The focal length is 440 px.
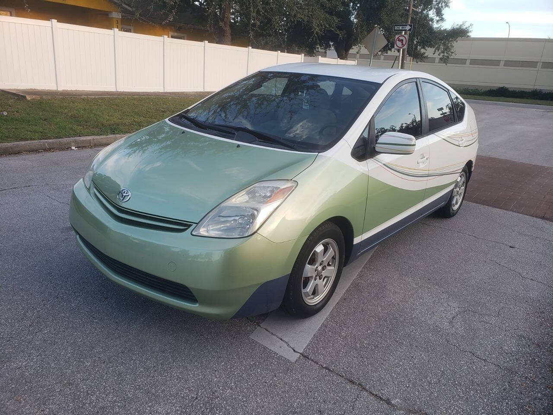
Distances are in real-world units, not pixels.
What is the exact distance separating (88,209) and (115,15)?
19.2m

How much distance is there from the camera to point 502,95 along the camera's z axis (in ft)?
123

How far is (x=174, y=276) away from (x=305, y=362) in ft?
3.17

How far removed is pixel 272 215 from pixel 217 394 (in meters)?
1.02

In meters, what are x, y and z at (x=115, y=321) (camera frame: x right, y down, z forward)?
(-1.06, 0.75, 2.88)

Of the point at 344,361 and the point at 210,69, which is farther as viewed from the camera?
the point at 210,69

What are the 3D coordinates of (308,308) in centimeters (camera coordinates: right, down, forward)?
(22, 69, 299)

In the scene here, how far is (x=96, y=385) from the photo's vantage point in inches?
92.0

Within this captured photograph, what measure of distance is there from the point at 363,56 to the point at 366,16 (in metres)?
25.3

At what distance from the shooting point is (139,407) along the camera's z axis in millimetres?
2229

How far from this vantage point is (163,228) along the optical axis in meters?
2.52

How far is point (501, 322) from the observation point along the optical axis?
328 centimetres

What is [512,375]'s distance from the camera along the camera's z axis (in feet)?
8.84

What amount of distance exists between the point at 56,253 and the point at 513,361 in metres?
3.56

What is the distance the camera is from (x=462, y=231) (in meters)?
5.12

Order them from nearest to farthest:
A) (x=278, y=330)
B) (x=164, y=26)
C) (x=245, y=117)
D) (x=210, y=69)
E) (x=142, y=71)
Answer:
1. (x=278, y=330)
2. (x=245, y=117)
3. (x=142, y=71)
4. (x=210, y=69)
5. (x=164, y=26)

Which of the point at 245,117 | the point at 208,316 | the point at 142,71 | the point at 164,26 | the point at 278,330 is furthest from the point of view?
the point at 164,26

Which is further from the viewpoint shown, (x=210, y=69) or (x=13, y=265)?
(x=210, y=69)

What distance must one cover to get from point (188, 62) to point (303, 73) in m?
13.0

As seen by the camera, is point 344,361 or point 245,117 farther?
point 245,117

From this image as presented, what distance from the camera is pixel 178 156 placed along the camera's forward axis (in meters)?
3.01

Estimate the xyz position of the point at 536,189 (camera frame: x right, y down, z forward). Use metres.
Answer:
(4.27, -0.29, 7.16)

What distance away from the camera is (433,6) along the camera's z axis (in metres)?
31.2
